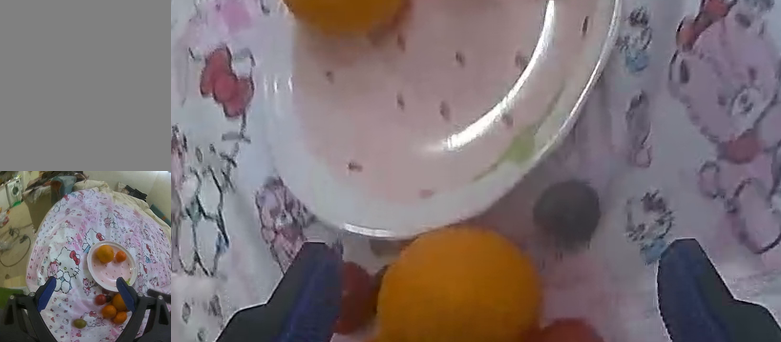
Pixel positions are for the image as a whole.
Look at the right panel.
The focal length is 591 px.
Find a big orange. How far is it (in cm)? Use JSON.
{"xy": [458, 311], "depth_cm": 18.2}
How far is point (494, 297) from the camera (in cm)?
18.6
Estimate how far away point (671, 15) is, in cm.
20.1
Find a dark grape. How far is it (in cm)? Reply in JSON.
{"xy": [565, 212], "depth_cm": 21.3}
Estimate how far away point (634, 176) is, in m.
0.198
